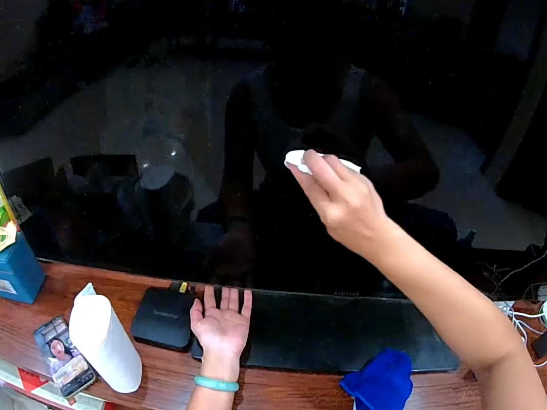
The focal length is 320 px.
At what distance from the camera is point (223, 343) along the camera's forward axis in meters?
0.426

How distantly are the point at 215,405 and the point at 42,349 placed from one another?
0.351 m

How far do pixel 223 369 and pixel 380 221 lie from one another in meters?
0.295

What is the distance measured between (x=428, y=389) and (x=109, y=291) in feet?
2.119

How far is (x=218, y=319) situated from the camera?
484mm

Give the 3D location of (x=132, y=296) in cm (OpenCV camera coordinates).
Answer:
(-27.6, 17.3, 55.4)

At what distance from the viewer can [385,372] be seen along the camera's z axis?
448mm

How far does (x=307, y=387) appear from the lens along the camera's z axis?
451 millimetres

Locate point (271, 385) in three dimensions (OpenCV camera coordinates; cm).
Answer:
(-0.3, 29.1, 45.3)

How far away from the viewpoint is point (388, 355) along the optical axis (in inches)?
18.74

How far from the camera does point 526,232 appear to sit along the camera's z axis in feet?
2.370

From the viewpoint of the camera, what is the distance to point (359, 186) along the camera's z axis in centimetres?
31.8

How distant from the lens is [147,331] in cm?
49.3

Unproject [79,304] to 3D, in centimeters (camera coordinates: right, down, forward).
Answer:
(-25.6, 12.5, 34.5)

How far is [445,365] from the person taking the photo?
477 mm
